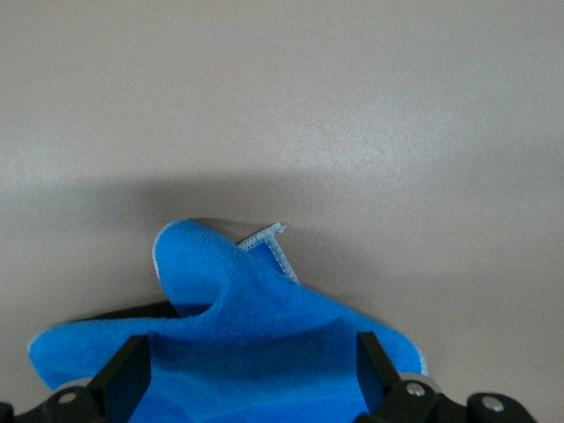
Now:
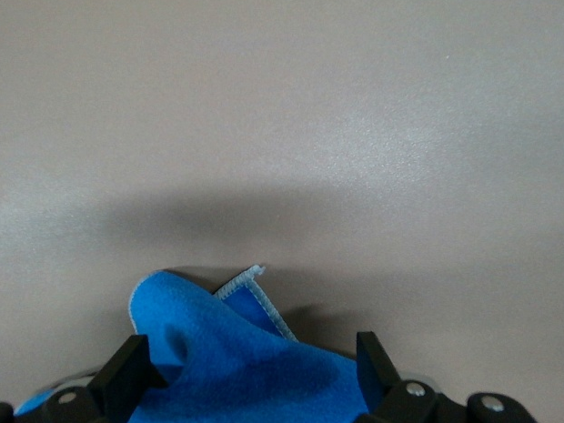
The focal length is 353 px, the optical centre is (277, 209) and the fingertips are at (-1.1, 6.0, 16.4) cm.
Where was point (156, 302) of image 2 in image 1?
[186, 243]
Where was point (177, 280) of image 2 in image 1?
[204, 228]
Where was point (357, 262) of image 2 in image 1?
[369, 231]
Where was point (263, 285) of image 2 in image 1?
[282, 243]
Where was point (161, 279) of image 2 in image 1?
[188, 225]
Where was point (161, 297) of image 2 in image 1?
[191, 239]
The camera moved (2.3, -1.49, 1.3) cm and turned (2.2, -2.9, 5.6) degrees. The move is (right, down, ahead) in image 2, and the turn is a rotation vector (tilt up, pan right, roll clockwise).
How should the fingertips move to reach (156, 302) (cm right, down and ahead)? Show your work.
Same point in image 1: (186, 243)
Lens distortion: small
Corrected for the turn = (186, 243) rotated by (-2.2, 2.9, -5.6) degrees = (209, 264)
Disparity in x = 209 - 156 = 53 px
Pixels from centre = 209 - 277 = -68 px
Depth = (focal length * move right - pixels from centre * move ahead) / disparity = (353 * 2.3 - (-68) * 1.3) / 53 = (811.9 - (-88.4)) / 53 = 900.3 / 53 = 17.0 cm
Right of the camera = (x - centre x) * depth / focal length = (156 - 277) * 17.0 / 353 = -5.8 cm
Down from the camera = (y - centre y) * depth / focal length = (302 - 209) * 17.0 / 353 = 4.5 cm
From the fingertips = (right, down, depth) - fingertips = (-5.8, 4.5, 17.0) - (-1.1, 6.0, 16.4) = (-4.7, -1.5, 0.6) cm
If I closed now, would that point be between the fingertips? maybe
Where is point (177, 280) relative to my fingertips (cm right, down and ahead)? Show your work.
Same point in image 1: (204, 228)
Lens distortion: small
Corrected for the turn = (204, 228) rotated by (-2.2, 2.9, -5.6) degrees = (225, 248)
Disparity in x = 225 - 177 = 48 px
Pixels from centre = 225 - 277 = -52 px
Depth = (focal length * move right - pixels from centre * move ahead) / disparity = (353 * 2.3 - (-52) * 1.3) / 48 = (811.9 - (-67.6)) / 48 = 879.5 / 48 = 18.3 cm
Right of the camera = (x - centre x) * depth / focal length = (177 - 277) * 18.3 / 353 = -5.2 cm
Down from the camera = (y - centre y) * depth / focal length = (280 - 209) * 18.3 / 353 = 3.7 cm
From the fingertips = (right, down, depth) - fingertips = (-5.2, 3.7, 18.3) - (-1.1, 6.0, 16.4) = (-4.1, -2.3, 1.9) cm
If I closed now, would that point be between the fingertips? no
